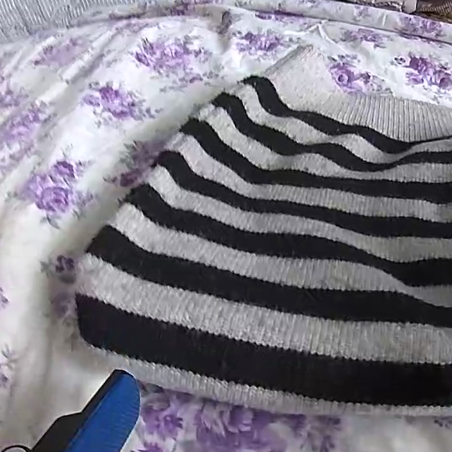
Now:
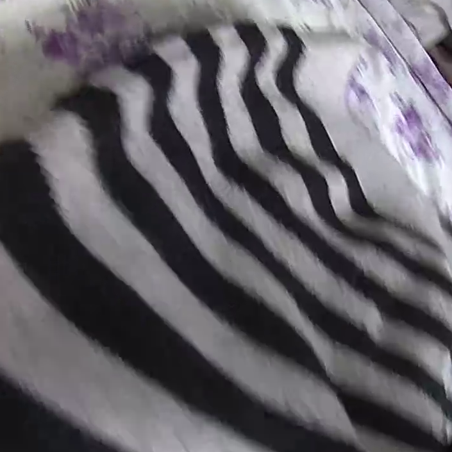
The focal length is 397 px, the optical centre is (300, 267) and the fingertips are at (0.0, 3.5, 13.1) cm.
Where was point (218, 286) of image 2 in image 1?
[257, 239]
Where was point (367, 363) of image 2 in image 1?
[427, 237]
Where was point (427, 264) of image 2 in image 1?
out of view
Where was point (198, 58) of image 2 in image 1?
[194, 135]
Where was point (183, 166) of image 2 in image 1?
[217, 193]
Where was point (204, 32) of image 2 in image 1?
[191, 119]
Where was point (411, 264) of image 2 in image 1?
[446, 156]
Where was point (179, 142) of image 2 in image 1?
[209, 183]
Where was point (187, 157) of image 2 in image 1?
[219, 188]
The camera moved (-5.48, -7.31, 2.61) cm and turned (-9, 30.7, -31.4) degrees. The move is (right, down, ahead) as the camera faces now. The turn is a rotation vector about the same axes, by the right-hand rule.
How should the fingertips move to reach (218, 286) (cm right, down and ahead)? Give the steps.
In image 1: (257, 239)
Lens distortion: small
Without the rotation = (257, 239) rotated by (9, -30.7, 31.4) degrees = (59, 72)
Shift in y = 72 - 286 = -214 px
Pixels from centre = 72 - 267 = -195 px
Depth = (focal length · move down - pixels from centre · move ahead) / shift = (397 · (-7.31) - (-195) · 2.61) / (-214) = (-2902.07 - (-508.95)) / (-214) = -2393.12 / (-214) = 11.2 cm
Right of the camera = (x - centre x) · depth / focal length = (218 - 300) · 11.2 / 397 = -2.3 cm
Down from the camera = (y - centre y) · depth / focal length = (286 - 267) · 11.2 / 397 = 0.5 cm
From the fingertips = (right, down, depth) - fingertips = (-2.3, 0.5, 11.2) - (0.0, 3.5, 13.1) = (-2.3, -3.0, -1.9) cm
If I closed now, would that point be between the fingertips? no
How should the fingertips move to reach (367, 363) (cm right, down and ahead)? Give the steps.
In image 1: (427, 237)
Lens distortion: small
Without the rotation = (427, 237) rotated by (9, -30.7, 31.4) degrees = (233, 189)
Shift in y = 189 - 363 = -174 px
Pixels from centre = 189 - 267 = -78 px
Depth = (focal length · move down - pixels from centre · move ahead) / shift = (397 · (-7.31) - (-78) · 2.61) / (-174) = (-2902.07 - (-203.58)) / (-174) = -2698.49 / (-174) = 15.5 cm
Right of the camera ≈ 2.7 cm
Down from the camera ≈ 3.9 cm
From the fingertips = (right, down, depth) - fingertips = (2.7, 3.9, 15.5) - (0.0, 3.5, 13.1) = (2.7, 0.4, 2.4) cm
If I closed now, would that point be between the fingertips? no
